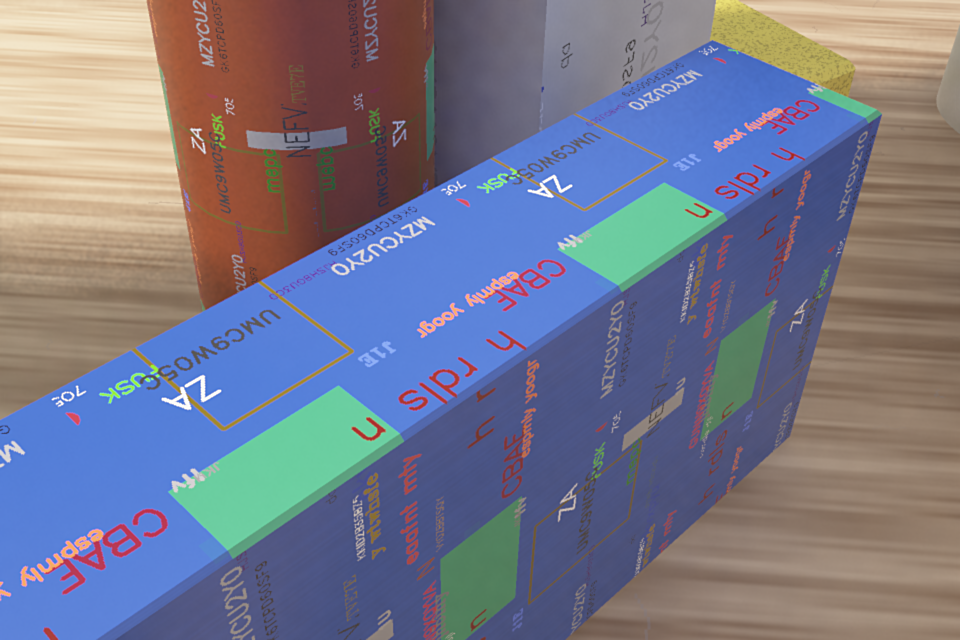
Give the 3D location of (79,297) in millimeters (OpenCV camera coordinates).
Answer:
(-102, -6, 292)

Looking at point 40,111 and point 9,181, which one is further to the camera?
point 40,111

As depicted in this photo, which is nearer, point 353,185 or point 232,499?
point 232,499

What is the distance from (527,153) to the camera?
7.50 inches

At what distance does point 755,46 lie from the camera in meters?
0.333

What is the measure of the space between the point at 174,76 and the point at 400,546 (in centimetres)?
10.2

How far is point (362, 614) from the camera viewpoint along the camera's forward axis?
155mm

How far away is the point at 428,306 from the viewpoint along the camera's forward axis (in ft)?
0.525

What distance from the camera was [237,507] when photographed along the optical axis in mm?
132

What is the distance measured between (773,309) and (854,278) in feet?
0.337

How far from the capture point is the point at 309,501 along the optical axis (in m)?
0.134

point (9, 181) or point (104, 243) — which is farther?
point (9, 181)

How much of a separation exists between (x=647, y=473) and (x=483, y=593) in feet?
0.139

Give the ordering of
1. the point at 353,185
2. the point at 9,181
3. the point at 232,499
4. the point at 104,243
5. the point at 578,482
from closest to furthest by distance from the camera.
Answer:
the point at 232,499 < the point at 578,482 < the point at 353,185 < the point at 104,243 < the point at 9,181

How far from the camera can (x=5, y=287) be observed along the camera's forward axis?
0.294 meters

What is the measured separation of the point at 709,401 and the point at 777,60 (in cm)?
15.2

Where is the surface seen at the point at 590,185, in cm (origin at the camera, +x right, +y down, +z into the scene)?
(1.8, -2.2, 18.4)

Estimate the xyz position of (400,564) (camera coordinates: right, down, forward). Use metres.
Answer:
(-0.011, 0.033, 0.156)

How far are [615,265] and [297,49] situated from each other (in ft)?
0.225

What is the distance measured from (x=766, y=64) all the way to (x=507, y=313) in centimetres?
8.9

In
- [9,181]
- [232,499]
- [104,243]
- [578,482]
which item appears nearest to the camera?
[232,499]

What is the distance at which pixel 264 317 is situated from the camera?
0.158 metres

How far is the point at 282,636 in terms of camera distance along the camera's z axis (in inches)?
5.63
